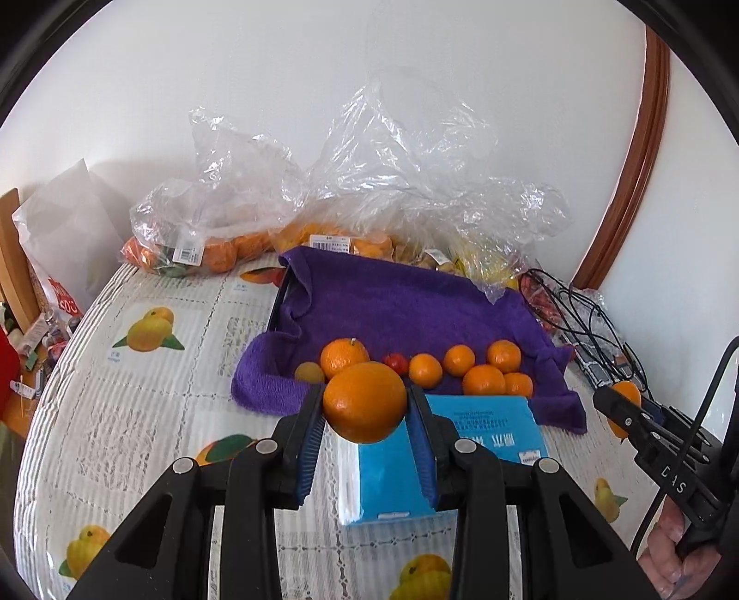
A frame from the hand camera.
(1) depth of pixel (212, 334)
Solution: 255 mm from the camera.
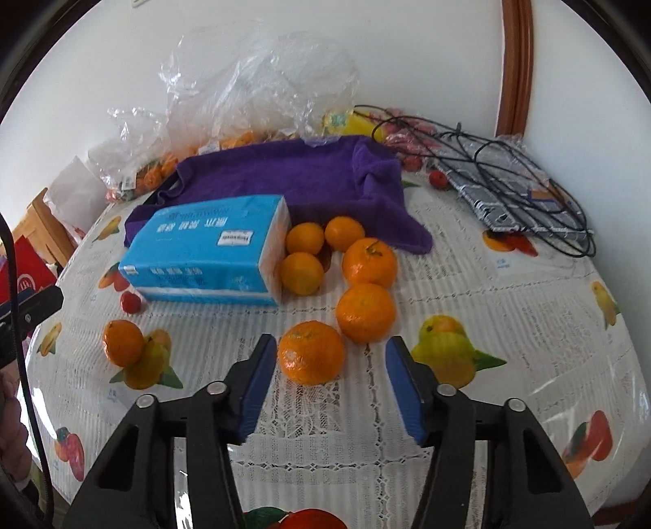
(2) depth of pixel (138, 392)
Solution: 145 mm from the camera.
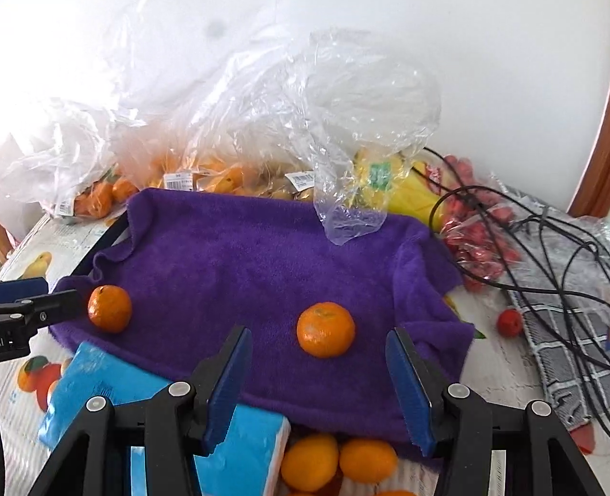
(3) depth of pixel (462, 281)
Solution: 257 mm from the camera.
